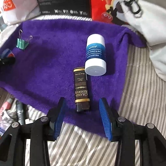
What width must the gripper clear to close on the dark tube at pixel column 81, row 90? 2.2 centimeters, roughly.
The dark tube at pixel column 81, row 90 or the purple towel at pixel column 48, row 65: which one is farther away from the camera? I think the purple towel.
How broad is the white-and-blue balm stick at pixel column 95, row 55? It measures about 3.3 centimeters.
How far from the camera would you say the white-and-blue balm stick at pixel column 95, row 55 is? Roughly 15.8 centimeters.
